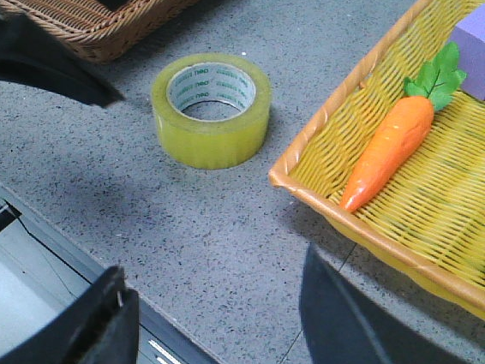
does the toy carrot fall within 72 centimetres of gripper tips
(Y/N) -> Y
What's the straight-line gap from fingertip to the yellow basket at (422,226) in centimetres? -> 28.4 centimetres
Give the along-axis distance from the fingertip plane to the brown woven basket at (99,34). I need it in centimetres. -> 33.3 centimetres
Measure the sideways offset of the brown woven basket at (99,34) from the jaws. I need it in centimetres. -> 11.0 centimetres left
